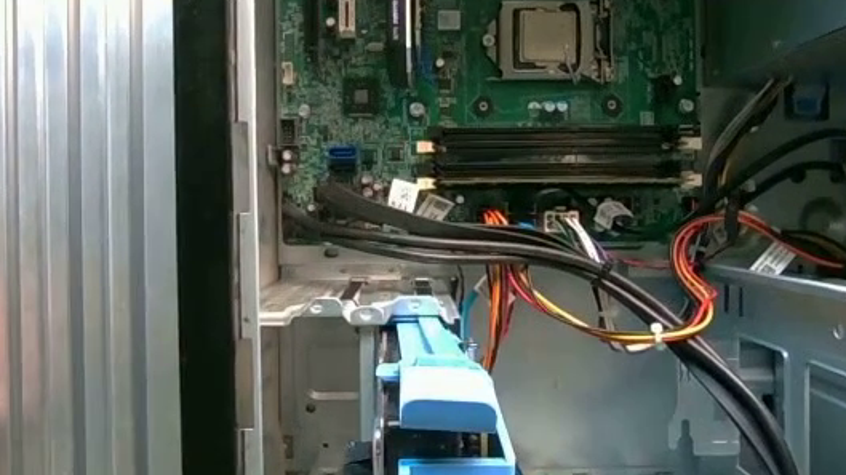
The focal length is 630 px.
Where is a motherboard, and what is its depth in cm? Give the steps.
Position in the image: (486, 5)
Edge pixels: (279, 27), (694, 27)
Size in pixels = 694 - 279 = 415 px
True size ≈ 24.4 cm
Distance = focal length * true size / size in pixels = 630 * 24.4 / 415 = 37.0 cm
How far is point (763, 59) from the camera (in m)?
0.314
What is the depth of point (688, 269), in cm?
33.2
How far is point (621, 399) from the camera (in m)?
0.389
